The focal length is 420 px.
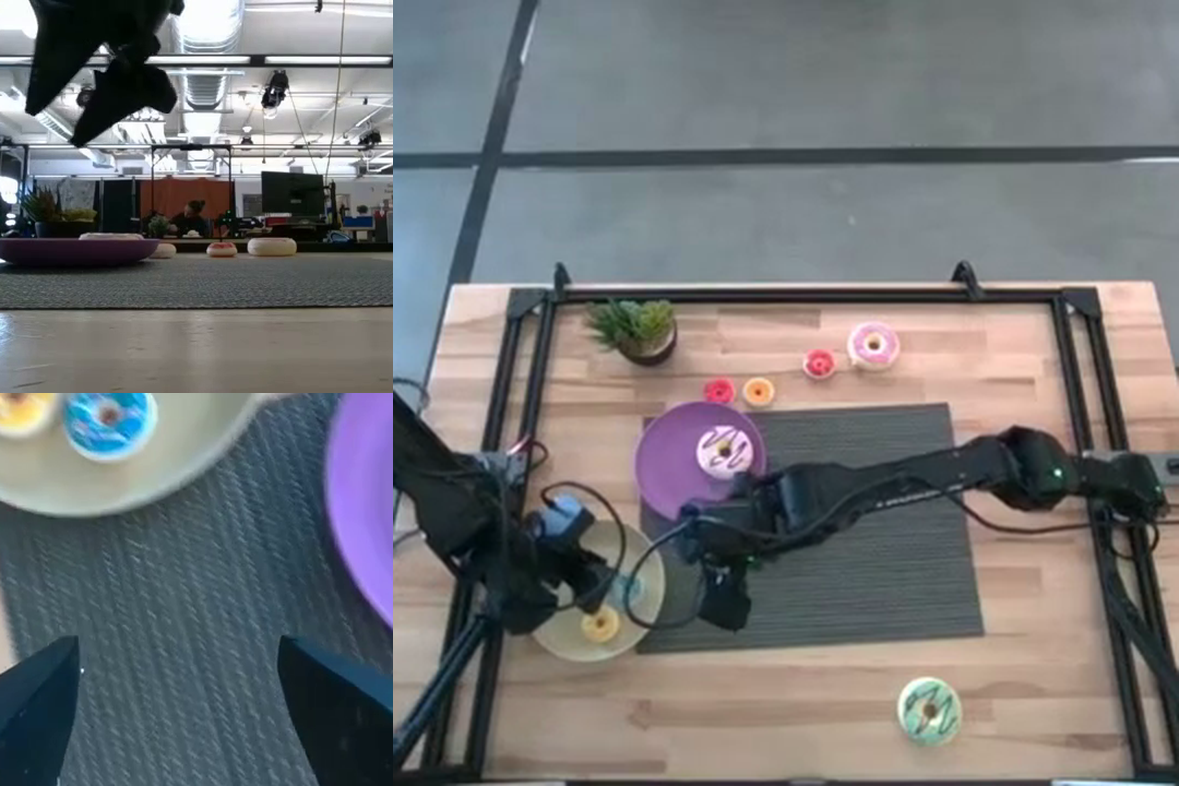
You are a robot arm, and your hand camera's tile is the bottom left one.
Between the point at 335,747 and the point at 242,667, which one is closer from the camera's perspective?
the point at 335,747

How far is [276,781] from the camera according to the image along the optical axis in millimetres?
211

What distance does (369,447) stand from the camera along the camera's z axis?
22.0 centimetres

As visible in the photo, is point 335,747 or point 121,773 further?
point 121,773

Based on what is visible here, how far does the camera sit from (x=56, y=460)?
22.8cm

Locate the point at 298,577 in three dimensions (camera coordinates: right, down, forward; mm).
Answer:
(52, -6, 224)

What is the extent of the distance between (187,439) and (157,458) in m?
0.019

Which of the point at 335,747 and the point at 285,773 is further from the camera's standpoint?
the point at 285,773

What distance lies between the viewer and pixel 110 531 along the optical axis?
0.755 ft

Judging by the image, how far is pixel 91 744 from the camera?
215mm

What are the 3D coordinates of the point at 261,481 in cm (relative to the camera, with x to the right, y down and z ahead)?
(3.4, -5.8, 23.1)

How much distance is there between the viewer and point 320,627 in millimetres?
220

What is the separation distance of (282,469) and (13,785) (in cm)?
20.8

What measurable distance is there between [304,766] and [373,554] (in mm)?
108

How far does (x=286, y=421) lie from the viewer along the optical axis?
0.235 meters

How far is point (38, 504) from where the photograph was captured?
219 millimetres

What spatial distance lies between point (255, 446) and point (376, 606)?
0.344ft

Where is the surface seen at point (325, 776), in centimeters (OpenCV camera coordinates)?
(2.6, 3.9, 9.0)

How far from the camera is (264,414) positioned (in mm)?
236

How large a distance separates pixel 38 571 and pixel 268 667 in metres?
0.135

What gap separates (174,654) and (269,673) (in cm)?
4.9
